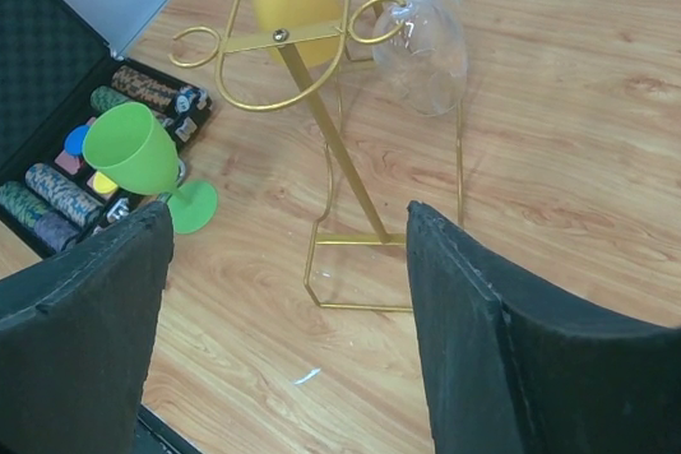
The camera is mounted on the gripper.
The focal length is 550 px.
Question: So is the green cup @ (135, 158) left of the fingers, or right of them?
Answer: left

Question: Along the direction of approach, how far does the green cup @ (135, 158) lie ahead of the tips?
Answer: 262 millimeters

